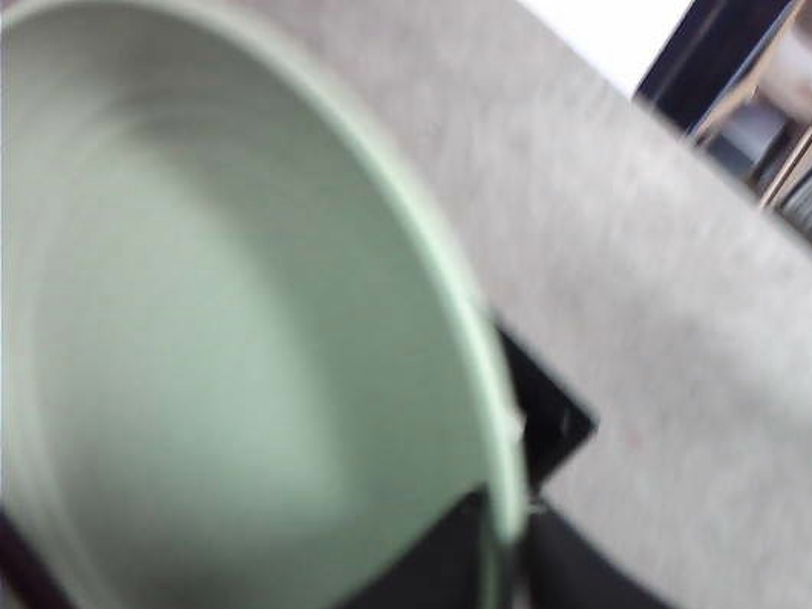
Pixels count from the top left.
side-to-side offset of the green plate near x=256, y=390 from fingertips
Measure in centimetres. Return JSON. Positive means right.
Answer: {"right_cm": -6.1}
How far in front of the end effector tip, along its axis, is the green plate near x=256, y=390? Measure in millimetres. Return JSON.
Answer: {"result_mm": 45}
